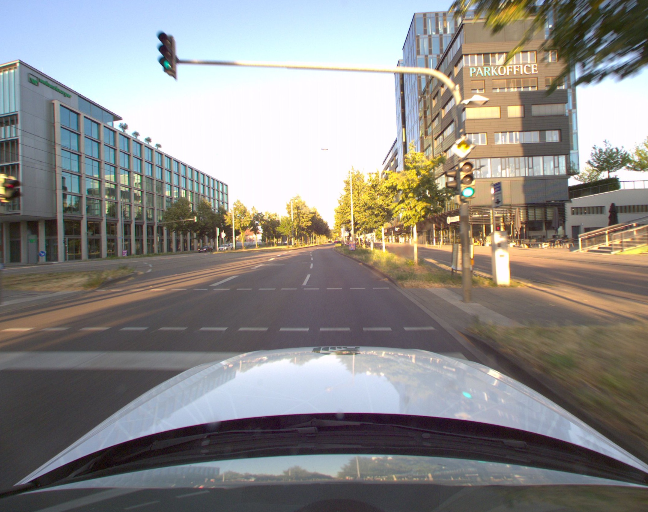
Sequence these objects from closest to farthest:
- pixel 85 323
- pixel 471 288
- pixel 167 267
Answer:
pixel 85 323 → pixel 471 288 → pixel 167 267

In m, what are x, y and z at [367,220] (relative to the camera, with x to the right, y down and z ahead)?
(3.27, -2.56, 21.15)

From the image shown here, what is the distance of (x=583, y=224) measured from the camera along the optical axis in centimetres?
3453

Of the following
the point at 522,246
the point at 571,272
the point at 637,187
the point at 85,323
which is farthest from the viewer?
the point at 637,187

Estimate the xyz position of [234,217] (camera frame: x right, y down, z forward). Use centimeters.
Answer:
(-1758, -755, 5797)

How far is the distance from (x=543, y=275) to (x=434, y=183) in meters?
5.52

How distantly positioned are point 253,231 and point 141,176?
87.8ft

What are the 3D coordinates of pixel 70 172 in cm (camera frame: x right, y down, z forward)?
(-4079, -1341, 4736)

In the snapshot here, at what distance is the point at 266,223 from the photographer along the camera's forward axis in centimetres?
7997

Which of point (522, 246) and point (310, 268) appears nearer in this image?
point (310, 268)

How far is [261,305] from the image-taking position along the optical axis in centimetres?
695

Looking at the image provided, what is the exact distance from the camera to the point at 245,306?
6.85m

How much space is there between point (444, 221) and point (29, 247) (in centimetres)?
5992

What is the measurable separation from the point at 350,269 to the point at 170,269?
9891mm

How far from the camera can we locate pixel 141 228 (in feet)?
213

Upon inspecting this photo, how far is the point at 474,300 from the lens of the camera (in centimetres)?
669

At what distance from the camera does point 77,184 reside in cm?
4941

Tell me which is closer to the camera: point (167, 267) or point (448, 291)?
point (448, 291)

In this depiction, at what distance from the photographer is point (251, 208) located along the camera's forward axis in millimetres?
70062

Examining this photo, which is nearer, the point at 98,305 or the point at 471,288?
the point at 98,305

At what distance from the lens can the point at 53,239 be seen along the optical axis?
4870 cm

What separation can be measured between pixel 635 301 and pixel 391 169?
29.2ft

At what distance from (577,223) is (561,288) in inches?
1423
